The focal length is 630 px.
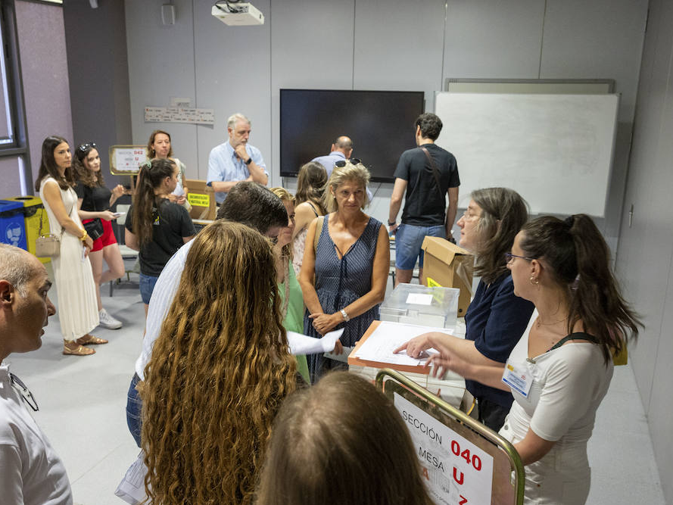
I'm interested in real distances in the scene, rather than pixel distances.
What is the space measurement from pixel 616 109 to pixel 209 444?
18.8ft

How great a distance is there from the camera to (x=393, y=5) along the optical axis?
21.9ft

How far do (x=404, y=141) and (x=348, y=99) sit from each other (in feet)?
2.54

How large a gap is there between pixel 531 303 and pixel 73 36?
24.1 feet

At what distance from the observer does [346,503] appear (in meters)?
0.72

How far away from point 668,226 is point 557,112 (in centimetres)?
278

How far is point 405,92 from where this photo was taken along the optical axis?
6729 mm

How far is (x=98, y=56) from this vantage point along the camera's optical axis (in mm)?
7567

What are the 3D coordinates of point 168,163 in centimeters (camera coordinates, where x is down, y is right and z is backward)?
(-56, -105, -390)

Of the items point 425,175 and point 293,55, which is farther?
point 293,55

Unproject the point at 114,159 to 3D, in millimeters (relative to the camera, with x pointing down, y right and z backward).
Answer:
(-992, -2371, -6648)

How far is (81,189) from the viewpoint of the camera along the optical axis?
4.69 m

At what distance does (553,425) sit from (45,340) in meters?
4.33

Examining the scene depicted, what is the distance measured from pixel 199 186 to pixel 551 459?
17.0 ft

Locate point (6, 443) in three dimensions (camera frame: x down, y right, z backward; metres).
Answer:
(0.39, -0.67, -1.23)

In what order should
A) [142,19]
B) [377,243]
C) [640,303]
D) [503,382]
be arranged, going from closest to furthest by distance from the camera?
[503,382], [377,243], [640,303], [142,19]

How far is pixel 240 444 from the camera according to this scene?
1220 millimetres

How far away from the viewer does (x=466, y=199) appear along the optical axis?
6699 mm

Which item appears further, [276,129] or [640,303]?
[276,129]

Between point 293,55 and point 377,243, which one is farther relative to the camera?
point 293,55

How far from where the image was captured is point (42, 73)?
25.6 ft

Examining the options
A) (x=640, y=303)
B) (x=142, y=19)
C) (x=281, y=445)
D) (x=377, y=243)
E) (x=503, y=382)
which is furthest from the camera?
(x=142, y=19)

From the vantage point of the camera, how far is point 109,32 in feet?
24.5
